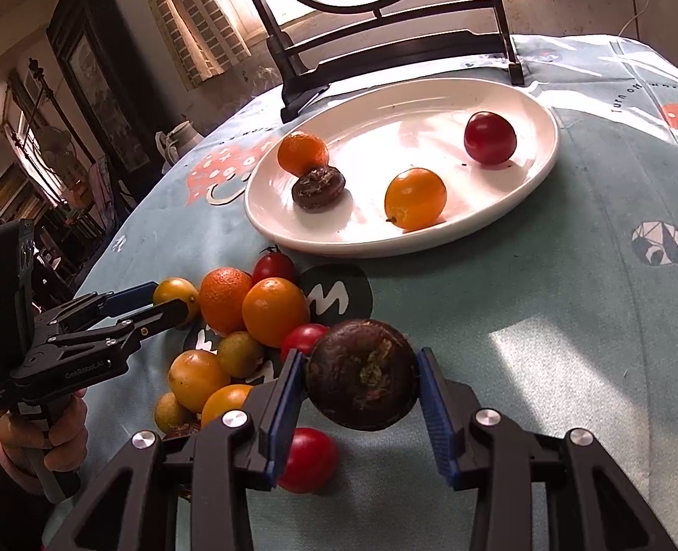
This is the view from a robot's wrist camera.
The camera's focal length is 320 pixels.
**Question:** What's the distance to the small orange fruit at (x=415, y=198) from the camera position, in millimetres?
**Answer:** 170 mm.

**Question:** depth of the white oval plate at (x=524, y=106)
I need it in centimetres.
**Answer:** 21.0 cm.

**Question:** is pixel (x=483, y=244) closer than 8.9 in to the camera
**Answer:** Yep.

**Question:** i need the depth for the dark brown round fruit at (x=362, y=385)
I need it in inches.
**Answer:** 4.1 in.

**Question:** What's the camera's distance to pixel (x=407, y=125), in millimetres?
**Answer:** 289 mm.

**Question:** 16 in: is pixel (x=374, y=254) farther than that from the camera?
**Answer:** Nope.

